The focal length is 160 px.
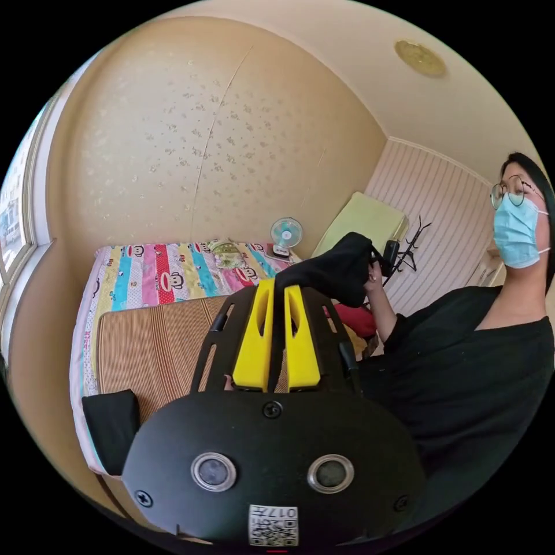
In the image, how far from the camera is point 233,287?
1339 millimetres

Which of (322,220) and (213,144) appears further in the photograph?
(322,220)

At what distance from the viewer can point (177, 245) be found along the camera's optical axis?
146.6 centimetres

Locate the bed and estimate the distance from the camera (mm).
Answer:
[173,269], 1224 mm

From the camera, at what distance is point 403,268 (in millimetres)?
2283

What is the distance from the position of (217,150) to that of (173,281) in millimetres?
1222

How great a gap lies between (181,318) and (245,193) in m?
1.38

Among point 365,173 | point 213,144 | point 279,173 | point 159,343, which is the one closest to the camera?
point 159,343

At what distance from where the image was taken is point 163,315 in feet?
2.90

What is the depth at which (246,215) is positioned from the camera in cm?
176.2

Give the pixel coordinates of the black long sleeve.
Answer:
(335,271)

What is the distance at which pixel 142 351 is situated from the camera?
665 mm

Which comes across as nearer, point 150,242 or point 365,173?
point 150,242

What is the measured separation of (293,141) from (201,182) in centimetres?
108.7

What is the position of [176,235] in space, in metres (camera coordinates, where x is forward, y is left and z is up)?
(1.445, 1.093, 0.496)

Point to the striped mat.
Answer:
(150, 341)

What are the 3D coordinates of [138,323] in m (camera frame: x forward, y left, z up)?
(0.764, 0.890, -0.249)

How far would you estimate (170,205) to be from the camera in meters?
1.22

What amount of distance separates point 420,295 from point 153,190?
3787mm

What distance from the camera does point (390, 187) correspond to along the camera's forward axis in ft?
7.00
